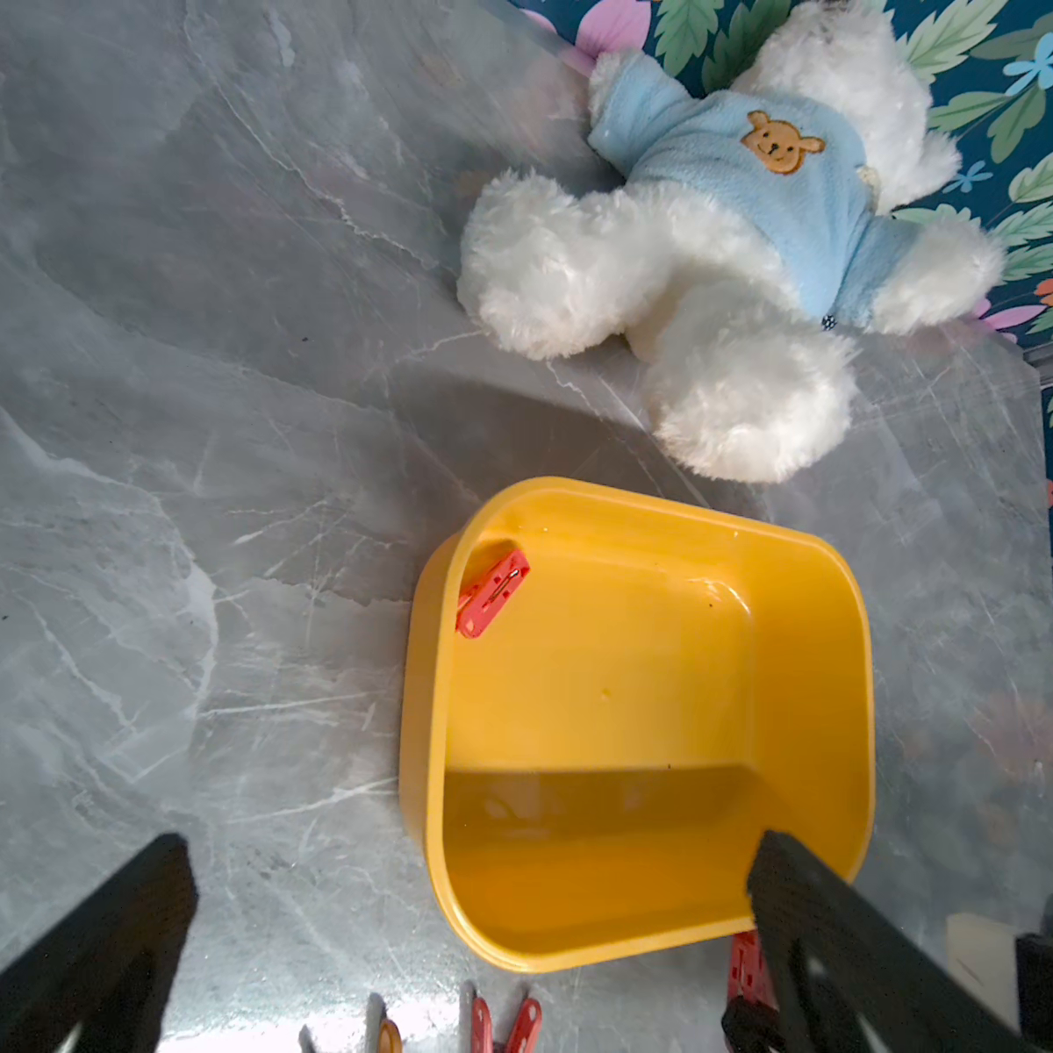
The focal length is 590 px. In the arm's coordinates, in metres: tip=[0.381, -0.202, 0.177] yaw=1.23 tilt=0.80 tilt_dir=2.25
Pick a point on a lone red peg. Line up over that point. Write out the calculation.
Lone red peg: pixel (491, 593)
Spot straight below the gripper: (293, 737)
Gap right in the picture ≈ 0.079 m
Gap up in the picture ≈ 0.055 m
Picture right, in the arm's axes = (cos(yaw), sin(yaw)) = (cos(1.23), sin(1.23)) = (0.334, 0.942)
Picture up, in the arm's axes = (-sin(yaw), cos(yaw)) = (-0.942, 0.334)
Move = gap right · picture right + gap up · picture up = 0.079 · (0.334, 0.942) + 0.055 · (-0.942, 0.334) = (-0.025, 0.093) m
Goal = tip + move = (0.381, -0.202) + (-0.025, 0.093) = (0.356, -0.109) m
Distance to move = √((-0.025)² + 0.093²) = 0.096 m
Lined up to begin with (within 0.02 m)? 0.096 ≥ 0.02, so no
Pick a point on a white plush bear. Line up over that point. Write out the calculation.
White plush bear: pixel (719, 301)
Spot straight below the gripper: (293, 737)
Gap right in the picture ≈ 0.143 m
Gap up in the picture ≈ 0.163 m
Picture right, in the arm's axes = (cos(yaw), sin(yaw)) = (cos(1.23), sin(1.23)) = (0.334, 0.942)
Picture up, in the arm's axes = (-sin(yaw), cos(yaw)) = (-0.942, 0.334)
Move = gap right · picture right + gap up · picture up = 0.143 · (0.334, 0.942) + 0.163 · (-0.942, 0.334) = (-0.106, 0.189) m
Goal = tip + move = (0.381, -0.202) + (-0.106, 0.189) = (0.275, -0.013) m
Distance to move = √((-0.106)² + 0.189²) = 0.217 m
Lined up to begin with (within 0.02 m)? 0.217 ≥ 0.02, so no
